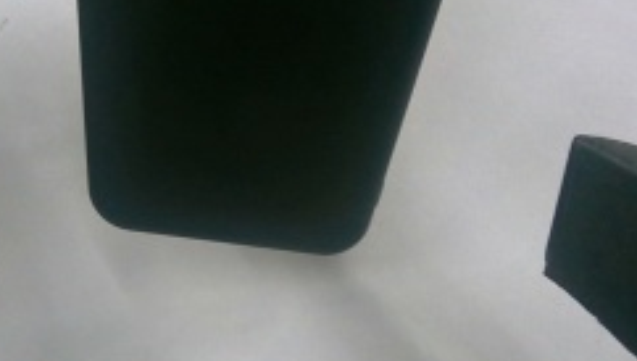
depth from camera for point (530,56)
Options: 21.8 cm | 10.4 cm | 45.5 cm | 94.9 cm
21.8 cm

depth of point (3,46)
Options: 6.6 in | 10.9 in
10.9 in

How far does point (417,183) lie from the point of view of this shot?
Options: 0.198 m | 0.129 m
0.198 m

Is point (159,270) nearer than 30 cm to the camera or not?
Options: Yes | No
Yes

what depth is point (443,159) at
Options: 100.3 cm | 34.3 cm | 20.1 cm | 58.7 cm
20.1 cm

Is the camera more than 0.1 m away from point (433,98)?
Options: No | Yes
Yes

